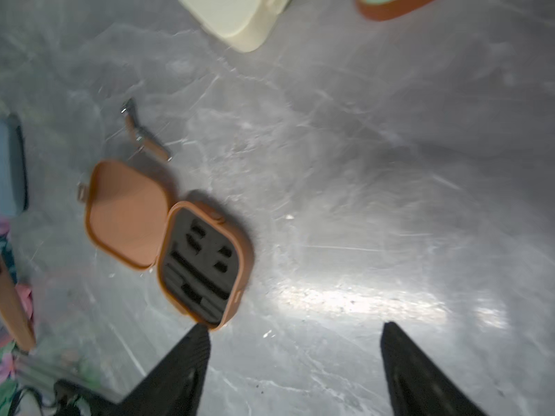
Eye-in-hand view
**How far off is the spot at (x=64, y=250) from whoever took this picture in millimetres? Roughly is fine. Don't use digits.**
four hundred ten millimetres

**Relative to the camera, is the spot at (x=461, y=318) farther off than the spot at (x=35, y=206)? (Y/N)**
N

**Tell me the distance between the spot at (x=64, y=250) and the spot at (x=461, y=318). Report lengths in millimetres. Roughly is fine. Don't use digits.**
five hundred fifty-one millimetres

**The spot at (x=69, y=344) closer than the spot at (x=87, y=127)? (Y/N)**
N

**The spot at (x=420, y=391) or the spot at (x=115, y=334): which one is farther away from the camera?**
the spot at (x=115, y=334)

